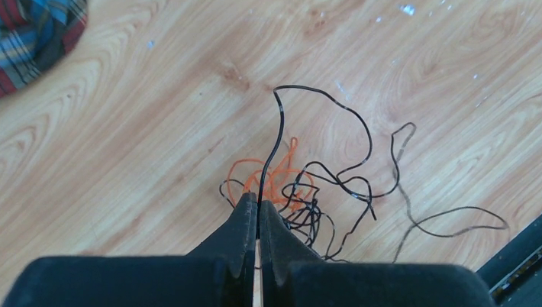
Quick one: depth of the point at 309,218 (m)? About 0.301 metres.
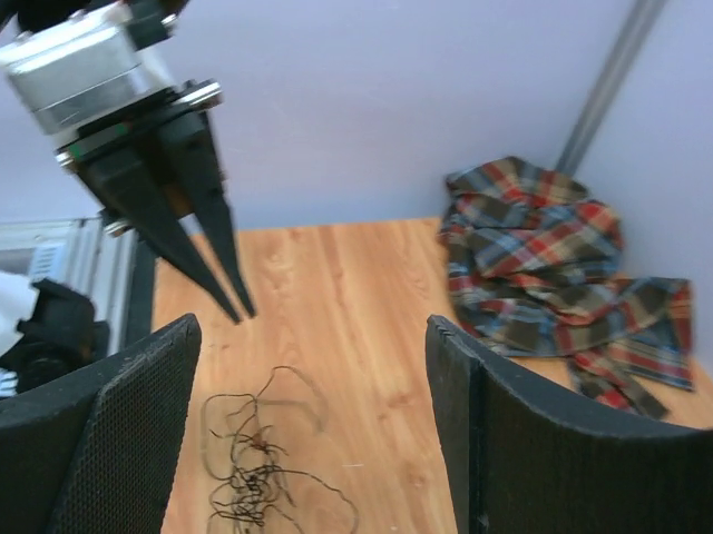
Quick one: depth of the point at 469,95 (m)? About 0.718 metres.
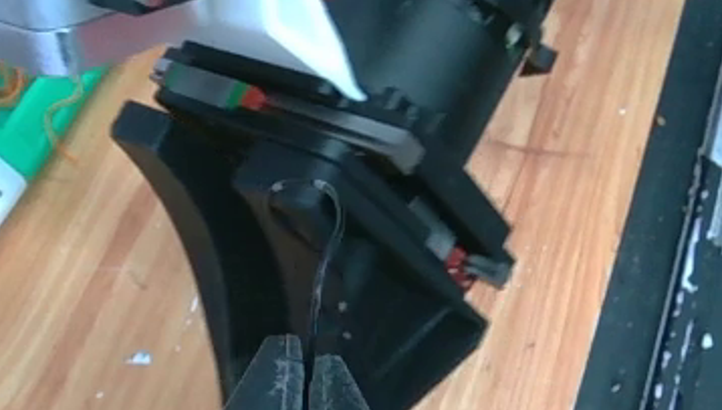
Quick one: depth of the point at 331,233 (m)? About 0.193 metres.
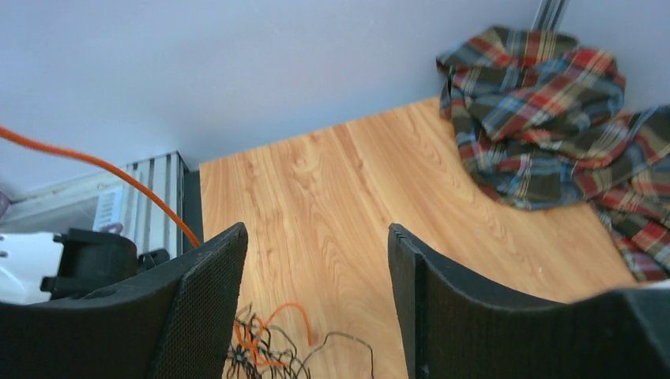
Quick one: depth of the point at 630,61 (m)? About 0.527 metres.
